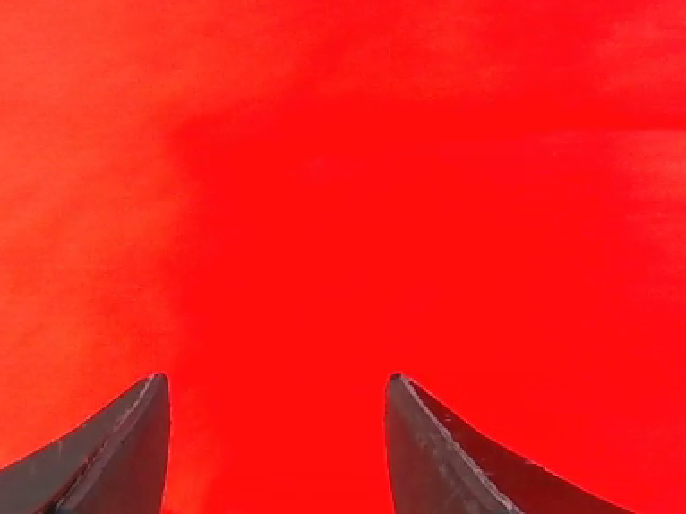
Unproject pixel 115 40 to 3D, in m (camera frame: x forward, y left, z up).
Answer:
(0.219, 0.071, 0.067)

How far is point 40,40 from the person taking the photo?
0.223m

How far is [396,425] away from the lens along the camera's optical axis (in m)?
0.134

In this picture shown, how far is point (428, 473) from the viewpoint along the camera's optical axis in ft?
0.343

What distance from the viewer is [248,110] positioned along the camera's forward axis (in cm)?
21.4

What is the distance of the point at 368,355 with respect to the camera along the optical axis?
0.220 m

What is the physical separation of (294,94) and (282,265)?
52 millimetres

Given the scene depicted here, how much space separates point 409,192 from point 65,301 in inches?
4.78

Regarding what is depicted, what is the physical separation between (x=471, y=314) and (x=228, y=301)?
0.076 m

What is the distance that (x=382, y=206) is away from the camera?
0.213m

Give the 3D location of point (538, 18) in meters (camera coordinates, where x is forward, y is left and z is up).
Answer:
(0.202, -0.053, 0.065)

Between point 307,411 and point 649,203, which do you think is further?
point 307,411

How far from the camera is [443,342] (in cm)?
21.6

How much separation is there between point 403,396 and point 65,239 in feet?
0.490

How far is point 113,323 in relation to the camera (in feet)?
0.764

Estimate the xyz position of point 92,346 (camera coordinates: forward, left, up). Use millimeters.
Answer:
(236, 87, -31)

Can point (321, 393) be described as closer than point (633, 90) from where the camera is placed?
No

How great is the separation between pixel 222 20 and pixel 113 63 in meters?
0.038

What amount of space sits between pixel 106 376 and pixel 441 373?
11.4 cm

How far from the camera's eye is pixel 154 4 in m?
0.215
